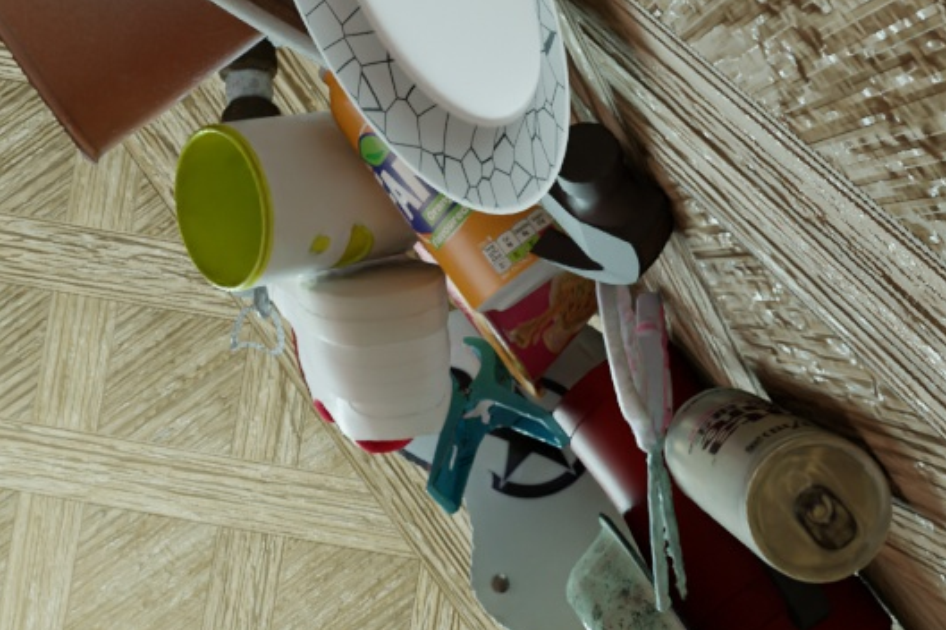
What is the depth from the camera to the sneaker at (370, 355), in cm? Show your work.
Edges: (373, 263), (371, 452)
Physical size across the view ≈ 10.4 cm
Apparent size = √((373 − 371)² + (452 − 263)²) = 189 px
Focal length ≈ 1640 px
Distance = focal length × physical size ÷ apparent size = 1640 × 10.4 ÷ 189 = 90.2 cm
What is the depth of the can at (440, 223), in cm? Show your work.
Edges: (326, 70), (509, 306)
Physical size across the view ≈ 14.1 cm
Apparent size = √((509 − 326)² + (306 − 70)²) = 299 px
Distance = focal length × physical size ÷ apparent size = 1640 × 14.1 ÷ 299 = 77.3 cm
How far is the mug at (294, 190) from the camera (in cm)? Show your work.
Edges: (180, 236), (416, 236)
Physical size across the view ≈ 11.9 cm
Apparent size = 416 − 180 = 236 px
Distance = focal length × physical size ÷ apparent size = 1640 × 11.9 ÷ 236 = 82.7 cm
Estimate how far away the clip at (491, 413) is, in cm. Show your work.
Edges: (467, 339), (566, 452)
Physical size across the view ≈ 8.1 cm
Apparent size = √((566 − 467)² + (452 − 339)²) = 150 px
Distance = focal length × physical size ÷ apparent size = 1640 × 8.1 ÷ 150 = 88.6 cm
